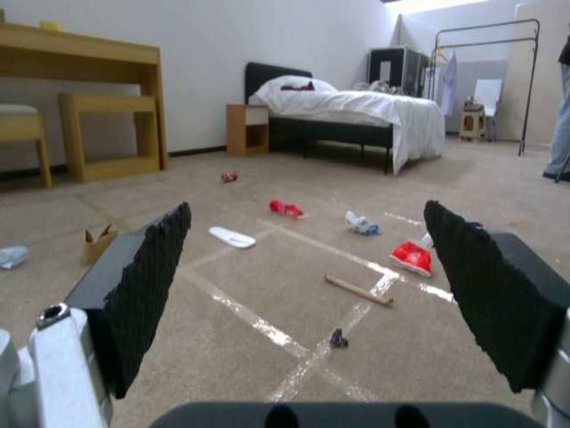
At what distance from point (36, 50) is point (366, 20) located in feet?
18.597

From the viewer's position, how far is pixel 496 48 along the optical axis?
5488 millimetres

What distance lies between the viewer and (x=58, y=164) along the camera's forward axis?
7.727 feet

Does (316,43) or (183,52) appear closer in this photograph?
(183,52)

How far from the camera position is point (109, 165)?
7.437ft

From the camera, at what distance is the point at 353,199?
197.7cm

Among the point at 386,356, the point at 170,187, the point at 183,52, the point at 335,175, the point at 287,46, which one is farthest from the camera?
the point at 287,46

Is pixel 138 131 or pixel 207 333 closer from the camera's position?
pixel 207 333

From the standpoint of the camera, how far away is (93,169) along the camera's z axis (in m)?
2.182

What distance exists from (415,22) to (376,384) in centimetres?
735.0

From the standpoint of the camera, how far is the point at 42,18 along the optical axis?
220.4 cm

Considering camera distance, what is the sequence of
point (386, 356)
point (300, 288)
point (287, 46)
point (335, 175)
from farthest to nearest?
point (287, 46) → point (335, 175) → point (300, 288) → point (386, 356)

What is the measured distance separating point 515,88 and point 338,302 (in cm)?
636.1

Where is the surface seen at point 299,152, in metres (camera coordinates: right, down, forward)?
(0.161, -0.583, 3.653)

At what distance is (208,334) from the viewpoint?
814 millimetres

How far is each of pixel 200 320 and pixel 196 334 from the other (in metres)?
0.052

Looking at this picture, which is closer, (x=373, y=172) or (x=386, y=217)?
(x=386, y=217)

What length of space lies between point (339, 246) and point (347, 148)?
2.767 metres

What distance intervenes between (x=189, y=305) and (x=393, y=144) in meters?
2.271

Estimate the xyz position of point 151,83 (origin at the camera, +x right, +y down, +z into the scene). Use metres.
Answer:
(-1.193, -0.861, 2.523)

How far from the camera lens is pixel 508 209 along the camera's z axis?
6.255 feet

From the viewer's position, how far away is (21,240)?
1.288 meters

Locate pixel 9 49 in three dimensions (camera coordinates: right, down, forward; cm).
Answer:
(-180.4, -80.2, 186.7)
